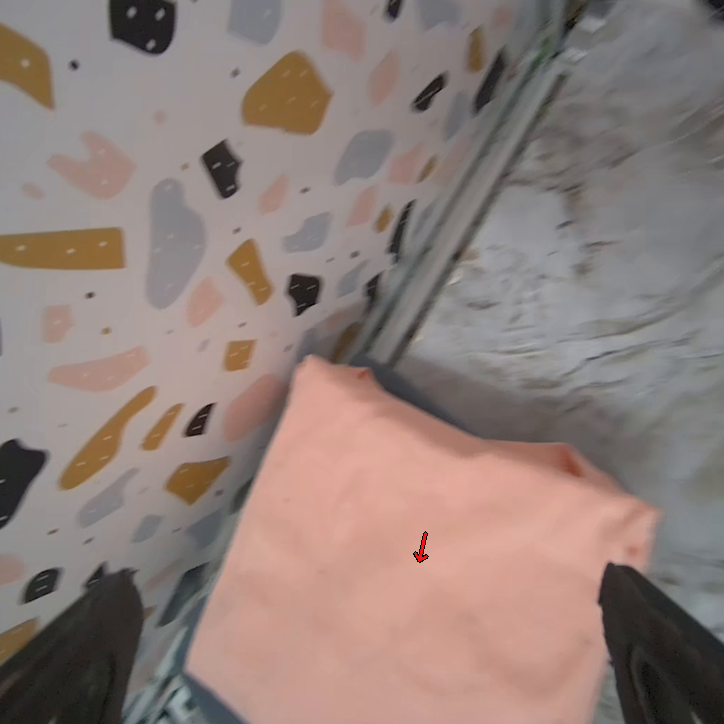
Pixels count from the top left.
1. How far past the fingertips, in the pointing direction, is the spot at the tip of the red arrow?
0.124 m.
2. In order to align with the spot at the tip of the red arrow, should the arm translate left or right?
Right.
